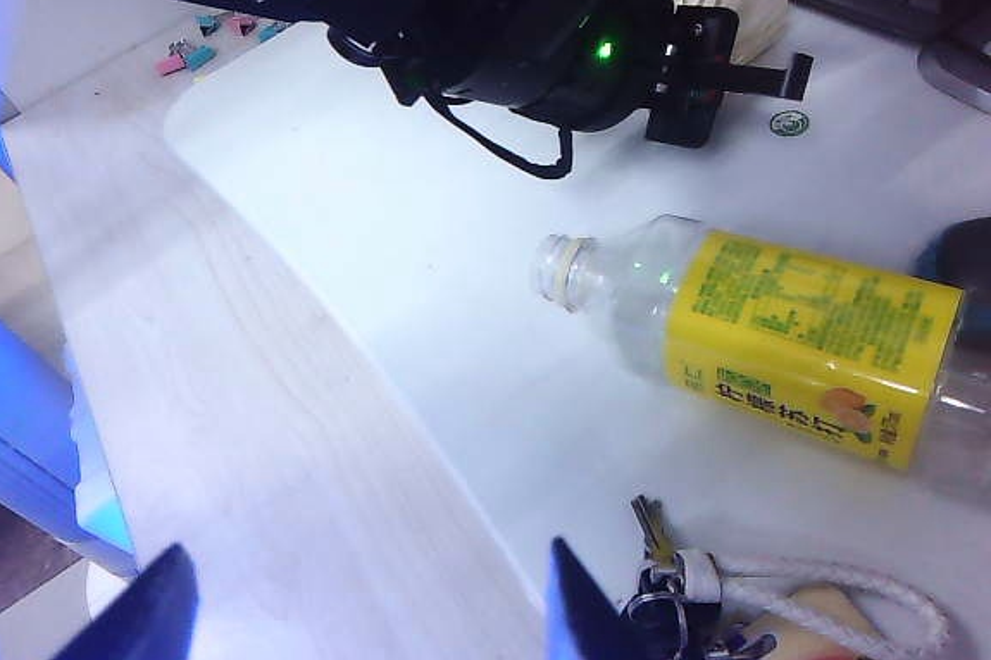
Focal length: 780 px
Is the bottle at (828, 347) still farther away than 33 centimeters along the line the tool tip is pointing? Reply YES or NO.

NO

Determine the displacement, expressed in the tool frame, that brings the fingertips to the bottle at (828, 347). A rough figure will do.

It's 13 centimeters to the right, 8 centimeters down and 14 centimeters forward in the gripper's frame.

